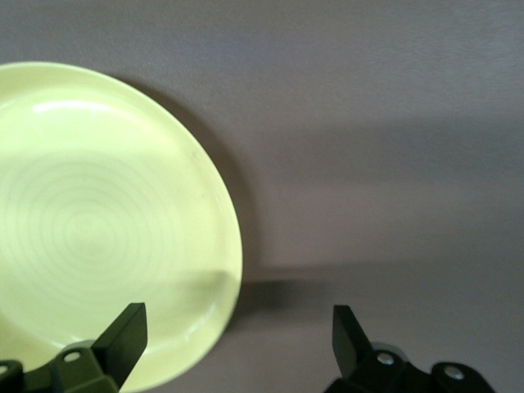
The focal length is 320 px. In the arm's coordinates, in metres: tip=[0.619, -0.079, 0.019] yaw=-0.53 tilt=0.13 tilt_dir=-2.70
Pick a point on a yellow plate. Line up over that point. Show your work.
Yellow plate: at (117, 212)
Going straight down, the gripper lands at: (247, 293)
Gap right in the picture: about -0.070 m
Gap up in the picture: about 0.049 m
Picture right, in the arm's axes = (cos(yaw), sin(yaw)) = (cos(-0.53), sin(-0.53)) = (0.863, -0.506)
Picture up, in the arm's axes = (-sin(yaw), cos(yaw)) = (0.506, 0.863)
Move = gap right * picture right + gap up * picture up = -0.070 * (0.863, -0.506) + 0.049 * (0.506, 0.863) = (-0.036, 0.078) m
Goal = tip + move = (0.619, -0.079) + (-0.036, 0.078) = (0.583, -0.001) m
Length of the move = sqrt((-0.036)^2 + 0.078^2) = 0.086 m
Already lined up (within 0.02 m)? 0.086 >= 0.02, so no
